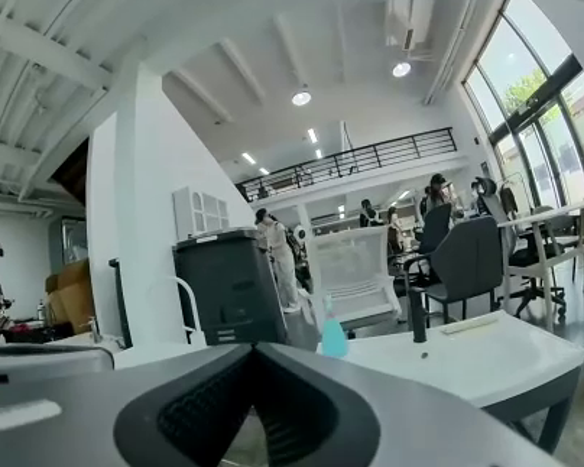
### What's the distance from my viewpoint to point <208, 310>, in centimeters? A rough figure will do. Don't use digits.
one hundred fourteen centimetres

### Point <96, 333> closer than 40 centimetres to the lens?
no

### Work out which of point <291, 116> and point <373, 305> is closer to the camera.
point <373, 305>

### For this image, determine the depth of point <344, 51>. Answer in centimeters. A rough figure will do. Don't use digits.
four hundred twenty-seven centimetres

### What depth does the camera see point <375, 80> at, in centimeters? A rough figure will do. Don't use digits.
five hundred twenty-seven centimetres

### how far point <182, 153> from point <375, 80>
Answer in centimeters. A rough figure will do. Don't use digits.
five hundred fifty-three centimetres

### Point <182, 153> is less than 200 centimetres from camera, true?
no

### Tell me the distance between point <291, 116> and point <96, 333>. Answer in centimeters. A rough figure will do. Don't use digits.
six hundred forty-four centimetres

